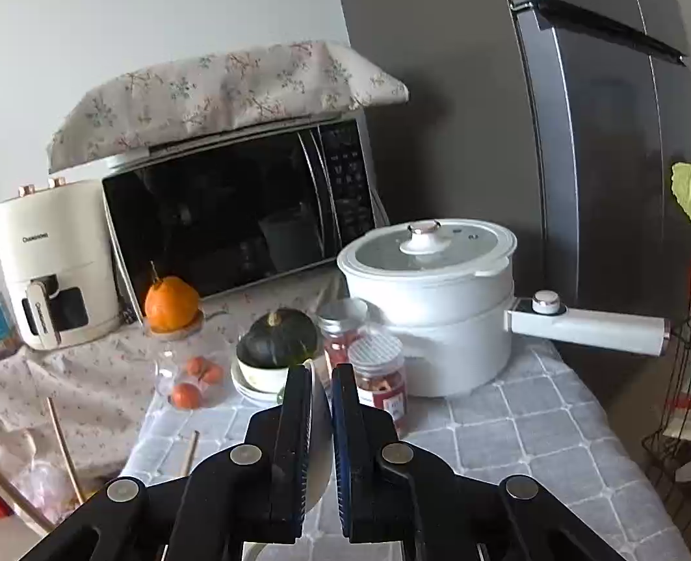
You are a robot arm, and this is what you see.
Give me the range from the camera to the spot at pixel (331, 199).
68.0 cm.
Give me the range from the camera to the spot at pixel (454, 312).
43.3 cm.
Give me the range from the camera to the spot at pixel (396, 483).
7.4 cm.
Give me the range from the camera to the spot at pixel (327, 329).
44.4 cm.
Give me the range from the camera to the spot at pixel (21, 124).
65.6 cm.
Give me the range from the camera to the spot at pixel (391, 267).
47.1 cm.
